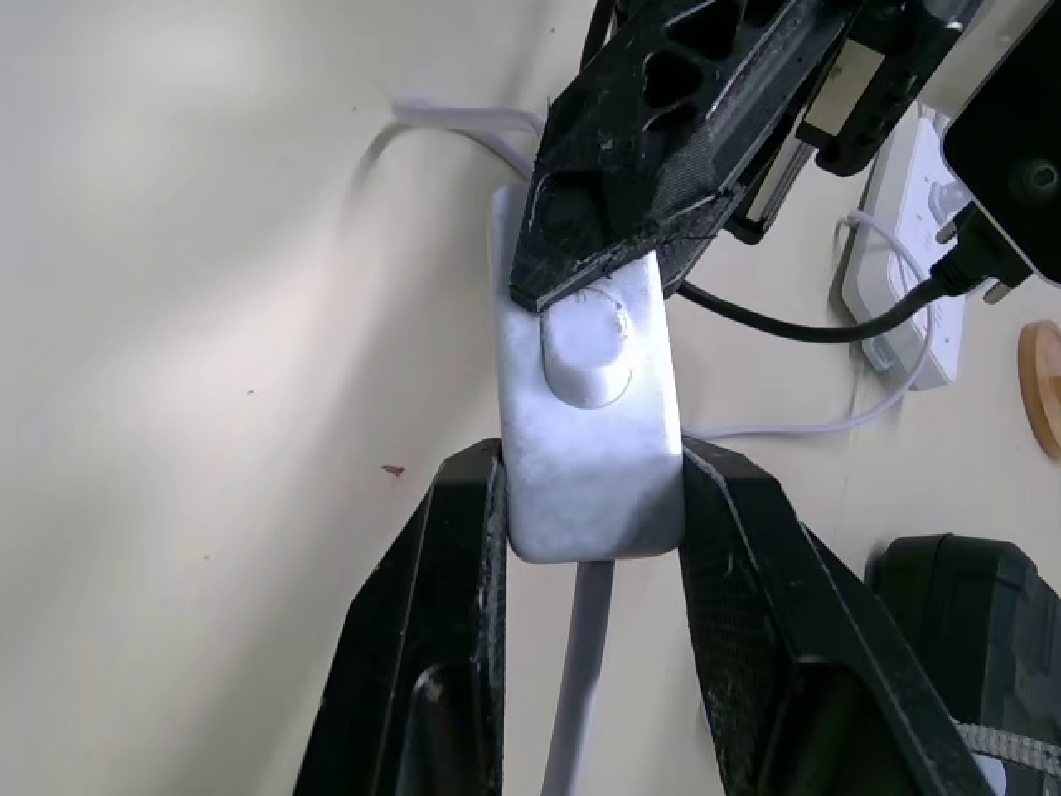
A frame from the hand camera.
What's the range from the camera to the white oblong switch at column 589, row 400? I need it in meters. Roughly 0.087 meters.
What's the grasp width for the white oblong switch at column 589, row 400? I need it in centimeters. Roughly 1.3 centimeters.
